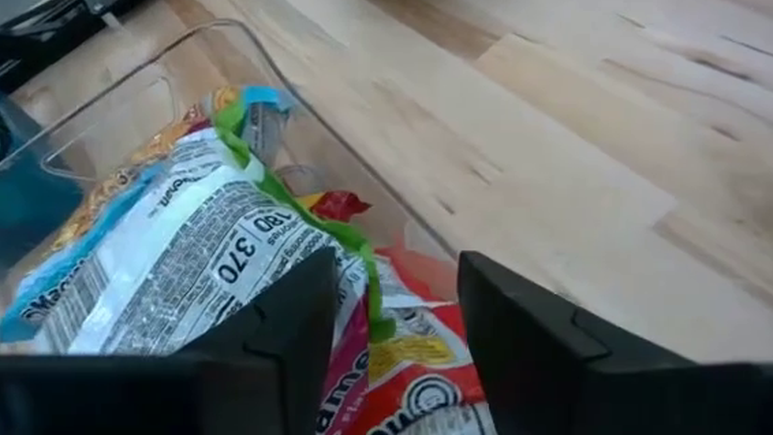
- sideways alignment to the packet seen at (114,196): left: 0.104 metres
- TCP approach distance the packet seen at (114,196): 0.061 metres
